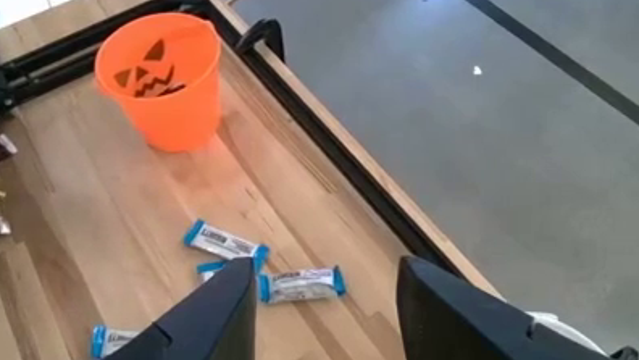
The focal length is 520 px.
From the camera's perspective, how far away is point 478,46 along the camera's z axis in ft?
6.690

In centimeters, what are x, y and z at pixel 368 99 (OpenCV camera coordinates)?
(17.2, -28.8, 189.3)

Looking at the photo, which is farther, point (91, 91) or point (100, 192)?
point (91, 91)

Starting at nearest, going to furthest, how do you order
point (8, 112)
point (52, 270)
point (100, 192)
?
point (52, 270) → point (100, 192) → point (8, 112)

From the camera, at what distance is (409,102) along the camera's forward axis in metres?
1.884

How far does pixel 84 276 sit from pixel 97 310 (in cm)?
4.6

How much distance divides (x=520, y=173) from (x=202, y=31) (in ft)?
4.365

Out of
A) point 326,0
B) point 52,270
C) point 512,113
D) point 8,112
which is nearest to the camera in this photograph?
point 52,270

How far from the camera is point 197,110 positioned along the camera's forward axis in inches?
24.21

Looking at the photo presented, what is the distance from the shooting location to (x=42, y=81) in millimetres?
723

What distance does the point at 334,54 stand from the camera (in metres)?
2.031

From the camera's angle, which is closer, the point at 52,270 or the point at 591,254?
the point at 52,270

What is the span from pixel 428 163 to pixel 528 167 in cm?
31.4

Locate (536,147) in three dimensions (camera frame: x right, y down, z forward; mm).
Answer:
(706, -105, 1760)

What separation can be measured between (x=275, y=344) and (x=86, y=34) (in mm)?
557

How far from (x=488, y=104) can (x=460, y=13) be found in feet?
1.611

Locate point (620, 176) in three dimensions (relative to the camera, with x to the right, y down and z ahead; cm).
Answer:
(93.9, -1.0, 169.4)

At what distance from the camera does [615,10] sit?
214.8 cm

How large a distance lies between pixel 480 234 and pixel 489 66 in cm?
71.5

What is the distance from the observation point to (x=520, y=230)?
1.590 metres

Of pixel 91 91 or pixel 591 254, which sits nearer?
pixel 91 91

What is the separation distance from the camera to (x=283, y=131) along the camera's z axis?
683 millimetres

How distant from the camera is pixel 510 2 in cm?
218.5
